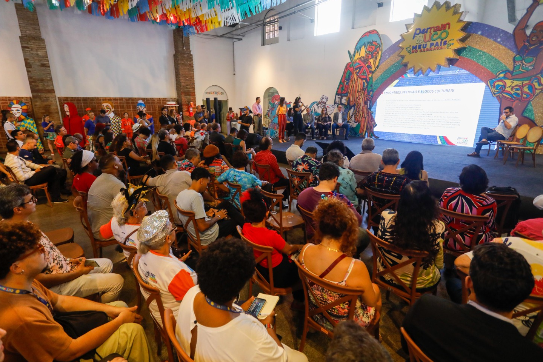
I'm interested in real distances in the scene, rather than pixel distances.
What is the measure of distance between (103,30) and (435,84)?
38.5ft

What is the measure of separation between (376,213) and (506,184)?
3.06 metres

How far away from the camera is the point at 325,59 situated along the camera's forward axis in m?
10.4

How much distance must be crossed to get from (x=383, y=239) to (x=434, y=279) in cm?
43

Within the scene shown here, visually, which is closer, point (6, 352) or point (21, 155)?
point (6, 352)

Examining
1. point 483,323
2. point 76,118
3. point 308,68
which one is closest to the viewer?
point 483,323

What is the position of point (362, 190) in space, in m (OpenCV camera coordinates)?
(1.06, 0.12, 3.18)

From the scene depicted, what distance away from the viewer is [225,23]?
7.67 m

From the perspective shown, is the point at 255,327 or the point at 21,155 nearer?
the point at 255,327

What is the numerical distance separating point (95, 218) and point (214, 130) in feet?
13.2

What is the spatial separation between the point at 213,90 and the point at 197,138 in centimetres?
858

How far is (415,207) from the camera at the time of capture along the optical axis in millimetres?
1751

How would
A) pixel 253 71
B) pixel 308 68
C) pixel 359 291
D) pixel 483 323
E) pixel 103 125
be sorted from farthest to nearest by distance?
pixel 253 71, pixel 308 68, pixel 103 125, pixel 359 291, pixel 483 323

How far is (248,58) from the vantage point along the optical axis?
13.5m

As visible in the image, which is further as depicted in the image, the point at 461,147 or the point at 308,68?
the point at 308,68

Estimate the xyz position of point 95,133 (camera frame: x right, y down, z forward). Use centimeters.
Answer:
(-458, -123, 679)

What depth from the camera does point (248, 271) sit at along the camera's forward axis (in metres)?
1.10

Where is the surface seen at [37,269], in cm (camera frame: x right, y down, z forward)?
(-108, 41, 119)

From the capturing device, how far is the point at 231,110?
12939 millimetres

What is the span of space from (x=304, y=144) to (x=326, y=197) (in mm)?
6553

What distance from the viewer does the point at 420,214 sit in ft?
5.70

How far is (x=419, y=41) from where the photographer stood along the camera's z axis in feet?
26.0

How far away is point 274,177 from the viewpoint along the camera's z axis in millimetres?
4134
